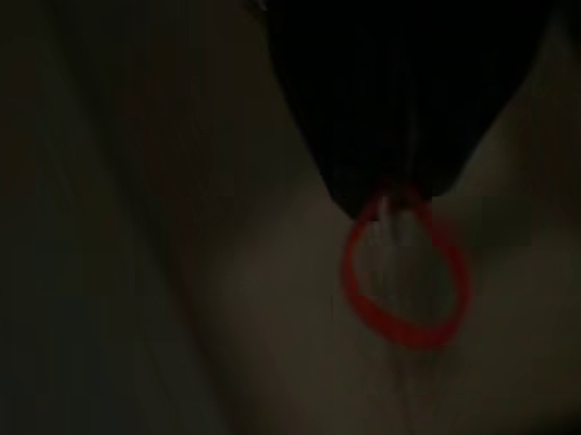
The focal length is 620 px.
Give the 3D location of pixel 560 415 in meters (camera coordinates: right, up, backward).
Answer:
(0.416, -0.306, -0.893)

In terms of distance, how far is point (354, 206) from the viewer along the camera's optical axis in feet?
0.304

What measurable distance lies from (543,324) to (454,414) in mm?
186

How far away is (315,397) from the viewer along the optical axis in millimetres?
863

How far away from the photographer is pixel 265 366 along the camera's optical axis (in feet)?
2.803

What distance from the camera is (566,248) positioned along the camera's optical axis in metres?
0.831

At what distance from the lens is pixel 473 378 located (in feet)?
2.829

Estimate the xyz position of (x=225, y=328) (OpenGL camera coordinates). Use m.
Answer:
(-0.091, -0.158, -0.854)

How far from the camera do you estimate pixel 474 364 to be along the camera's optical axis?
857 mm

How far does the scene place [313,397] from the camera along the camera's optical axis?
2.832ft

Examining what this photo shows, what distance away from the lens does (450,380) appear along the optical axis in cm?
86.1

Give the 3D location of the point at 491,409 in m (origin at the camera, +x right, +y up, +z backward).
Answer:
(0.303, -0.290, -0.882)

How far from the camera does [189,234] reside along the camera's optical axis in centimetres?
85.7
